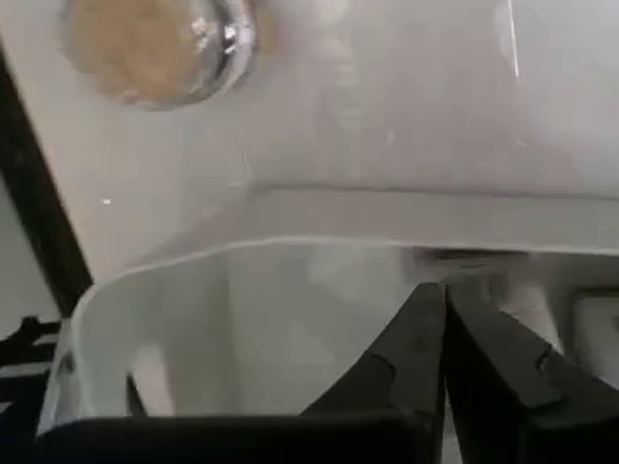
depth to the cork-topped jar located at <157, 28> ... 13.7 centimetres
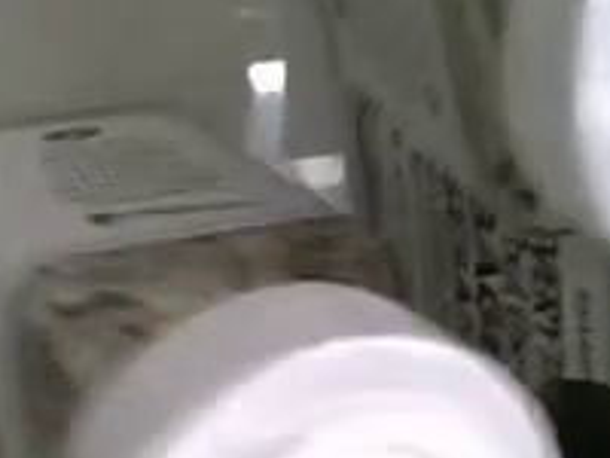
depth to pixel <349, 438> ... 7.7 centimetres
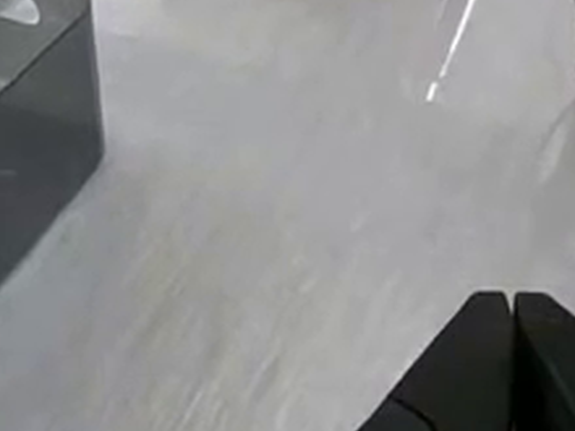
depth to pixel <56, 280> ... 37.8 centimetres
